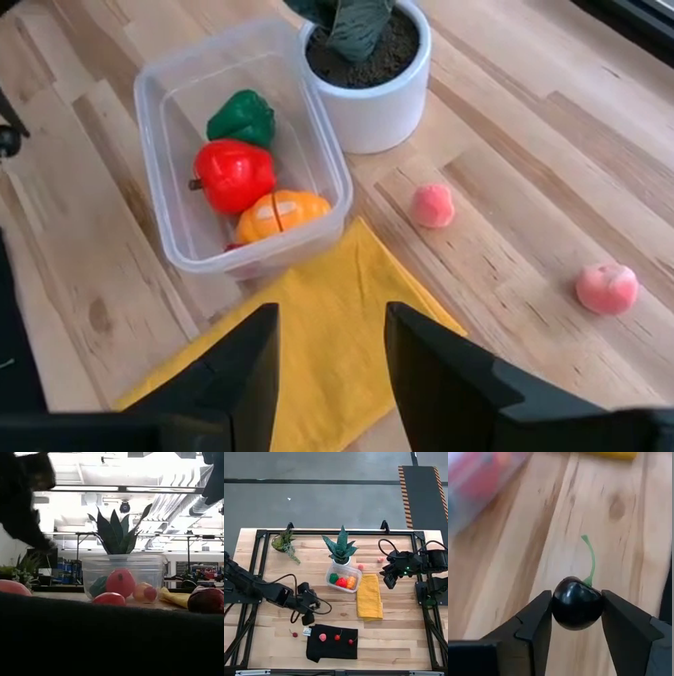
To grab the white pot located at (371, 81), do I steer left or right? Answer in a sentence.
To bring the tool in line with the white pot located at (371, 81), nudge it right.

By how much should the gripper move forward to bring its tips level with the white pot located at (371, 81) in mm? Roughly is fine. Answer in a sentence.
The along-axis distance from the fingertips to the white pot located at (371, 81) works out to 223 millimetres.

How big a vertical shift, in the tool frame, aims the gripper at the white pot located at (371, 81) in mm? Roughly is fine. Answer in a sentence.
In the tool frame, the white pot located at (371, 81)'s up/down displacement from the approach line is 55 millimetres up.

